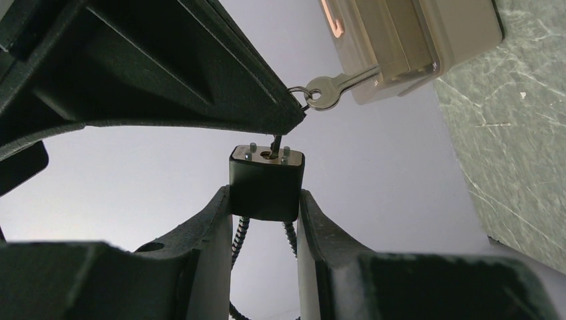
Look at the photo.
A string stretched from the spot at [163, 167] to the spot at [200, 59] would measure 70.6 centimetres.
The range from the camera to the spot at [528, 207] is 53.1 centimetres.
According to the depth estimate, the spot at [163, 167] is 75.2 centimetres from the camera.
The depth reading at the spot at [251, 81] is 11.2 centimetres.
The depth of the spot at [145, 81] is 10.8 centimetres.
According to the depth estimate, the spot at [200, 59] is 10.6 centimetres from the camera.
